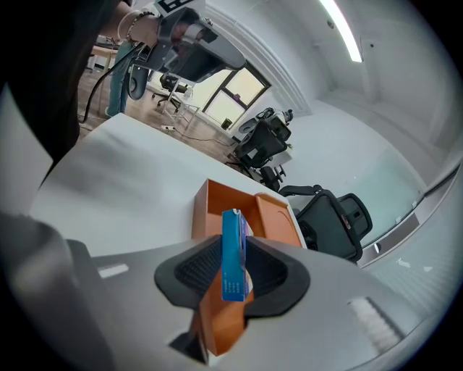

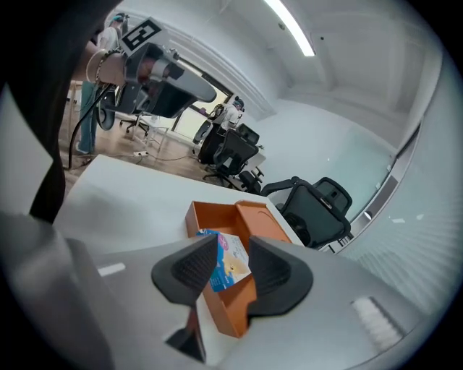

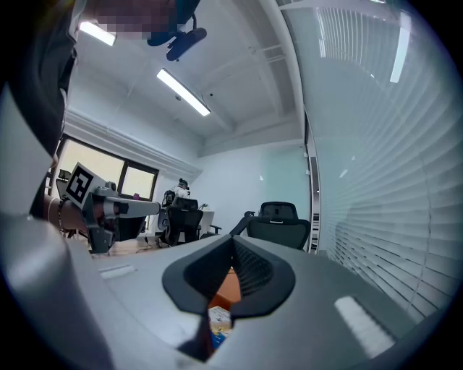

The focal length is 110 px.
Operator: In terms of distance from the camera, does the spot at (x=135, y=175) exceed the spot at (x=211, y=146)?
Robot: No
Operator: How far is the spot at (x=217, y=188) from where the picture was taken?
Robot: 108.6 inches
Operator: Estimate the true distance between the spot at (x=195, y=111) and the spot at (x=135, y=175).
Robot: 92.3 inches
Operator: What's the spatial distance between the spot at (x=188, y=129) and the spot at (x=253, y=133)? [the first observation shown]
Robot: 46.3 inches
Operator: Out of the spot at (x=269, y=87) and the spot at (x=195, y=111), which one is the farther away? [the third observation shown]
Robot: The spot at (x=195, y=111)
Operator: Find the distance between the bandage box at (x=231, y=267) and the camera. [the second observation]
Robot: 5.7 inches
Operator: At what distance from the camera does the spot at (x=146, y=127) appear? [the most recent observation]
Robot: 84.9 inches
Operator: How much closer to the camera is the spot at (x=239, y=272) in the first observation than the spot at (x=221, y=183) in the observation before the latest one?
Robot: 79.1 inches
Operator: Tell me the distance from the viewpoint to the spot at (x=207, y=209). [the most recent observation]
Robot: 103.3 inches
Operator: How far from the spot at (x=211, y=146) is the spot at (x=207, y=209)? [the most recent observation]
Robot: 78.5 inches
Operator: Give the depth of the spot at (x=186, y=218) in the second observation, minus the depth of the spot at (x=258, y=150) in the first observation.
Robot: -51.0 inches
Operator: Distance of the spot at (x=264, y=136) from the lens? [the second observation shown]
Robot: 106.5 inches
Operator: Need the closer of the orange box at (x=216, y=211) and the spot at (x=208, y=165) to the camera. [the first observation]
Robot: The orange box at (x=216, y=211)
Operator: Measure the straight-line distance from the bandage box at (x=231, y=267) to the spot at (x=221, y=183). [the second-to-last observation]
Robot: 77.2 inches
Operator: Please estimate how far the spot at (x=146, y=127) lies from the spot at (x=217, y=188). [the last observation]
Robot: 96.0 inches
